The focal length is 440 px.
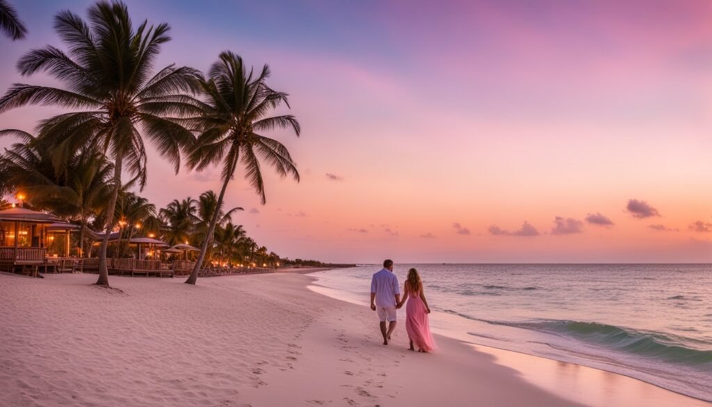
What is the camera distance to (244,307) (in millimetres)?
13609

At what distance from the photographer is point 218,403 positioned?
488cm

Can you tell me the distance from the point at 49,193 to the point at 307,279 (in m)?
32.2

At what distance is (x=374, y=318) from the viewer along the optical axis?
16156mm

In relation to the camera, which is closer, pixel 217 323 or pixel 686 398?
pixel 686 398

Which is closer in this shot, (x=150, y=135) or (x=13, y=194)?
(x=150, y=135)

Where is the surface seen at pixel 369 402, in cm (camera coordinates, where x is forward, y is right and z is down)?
(554, 17, 249)

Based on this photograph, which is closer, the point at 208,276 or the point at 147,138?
the point at 147,138

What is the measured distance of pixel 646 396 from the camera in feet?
25.5

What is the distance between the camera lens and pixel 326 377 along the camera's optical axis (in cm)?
649

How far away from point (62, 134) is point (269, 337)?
1113cm

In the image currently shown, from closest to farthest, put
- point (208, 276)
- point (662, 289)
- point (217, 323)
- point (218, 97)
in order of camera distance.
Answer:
point (217, 323) → point (218, 97) → point (208, 276) → point (662, 289)

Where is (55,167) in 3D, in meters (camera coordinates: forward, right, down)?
(14.01, -9.53, -1.15)

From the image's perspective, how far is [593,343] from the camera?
48.9ft

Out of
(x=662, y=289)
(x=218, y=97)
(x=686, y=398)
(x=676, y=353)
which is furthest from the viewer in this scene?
(x=662, y=289)

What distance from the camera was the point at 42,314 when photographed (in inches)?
313

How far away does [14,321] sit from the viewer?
7.16 meters

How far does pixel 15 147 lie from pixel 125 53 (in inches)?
704

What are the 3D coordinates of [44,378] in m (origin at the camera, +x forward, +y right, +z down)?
(4.83, -3.41, 1.92)

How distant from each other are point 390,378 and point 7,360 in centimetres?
498

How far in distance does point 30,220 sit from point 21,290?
8.97 meters

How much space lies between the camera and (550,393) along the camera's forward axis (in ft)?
24.5

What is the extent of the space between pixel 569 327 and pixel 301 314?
1116 centimetres
